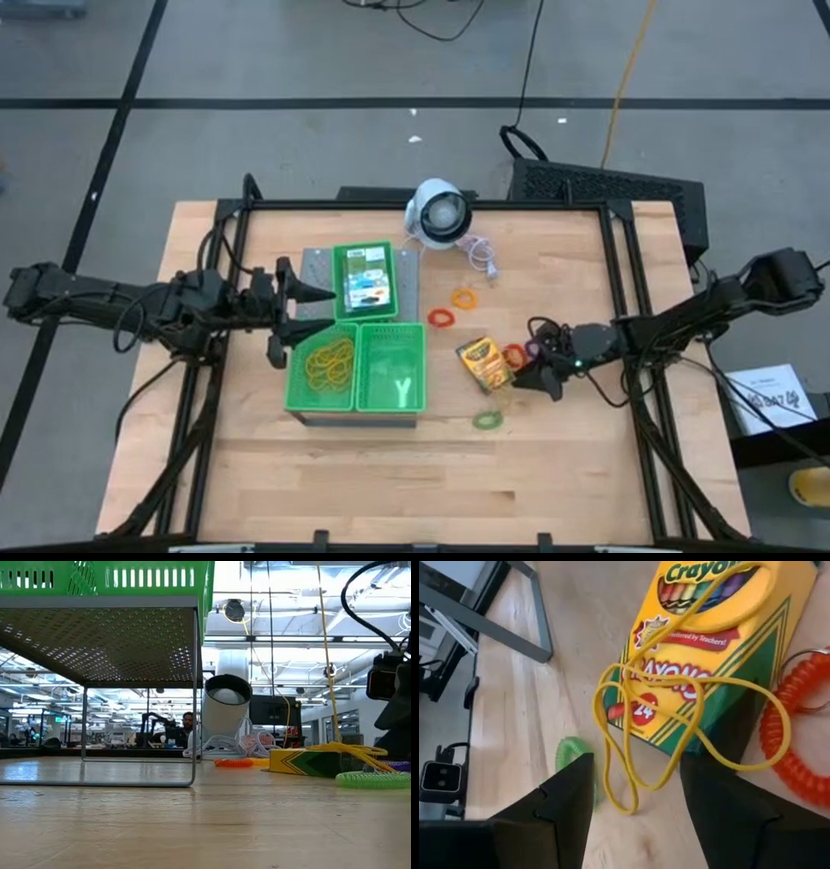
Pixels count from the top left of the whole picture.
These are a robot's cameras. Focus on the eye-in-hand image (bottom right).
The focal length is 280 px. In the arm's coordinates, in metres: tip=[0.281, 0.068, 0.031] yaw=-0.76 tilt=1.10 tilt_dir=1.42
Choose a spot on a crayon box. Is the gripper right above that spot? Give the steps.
Crayon box: at (712, 638)
Where the gripper would land: (692, 778)
Gap right in the picture ≈ 0.034 m
Gap up in the picture ≈ 0.050 m
Picture right, in the arm's axes = (cos(yaw), sin(yaw)) = (cos(-0.76), sin(-0.76)) = (0.725, -0.689)
Picture up, in the arm's axes = (-sin(yaw), cos(yaw)) = (0.689, 0.725)
Move = gap right × picture right + gap up × picture up = 0.034 × (0.725, -0.689) + 0.050 × (0.689, 0.725) = (0.059, 0.013) m
Goal = tip + move = (0.281, 0.068) + (0.059, 0.013) = (0.340, 0.081) m
Length of the move = √(0.059² + 0.013²) = 0.060 m
Lined up (within 0.02 m)? 0.060 ≥ 0.02, so no
